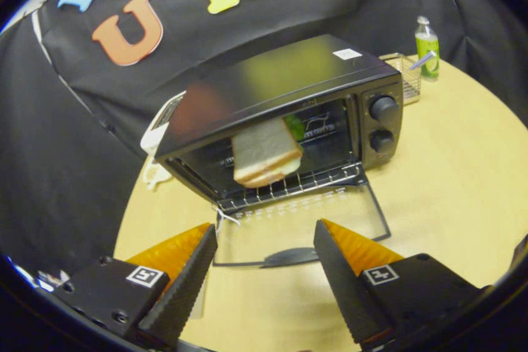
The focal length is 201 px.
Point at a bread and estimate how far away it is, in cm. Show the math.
Location: (265, 151)
Edge pixels: (233, 165), (296, 141)
Size in the image = sqrt((296 - 233)**2 + (165 - 141)**2) = 67 px
Real size ~ 9.6 cm
Depth = focal length * real size / size in the image = 201 * 9.6 / 67 = 28.8 cm
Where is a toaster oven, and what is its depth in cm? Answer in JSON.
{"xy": [291, 112], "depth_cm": 20.1}
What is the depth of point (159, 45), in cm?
56.7
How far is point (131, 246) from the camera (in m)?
0.35
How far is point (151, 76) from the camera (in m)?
0.64
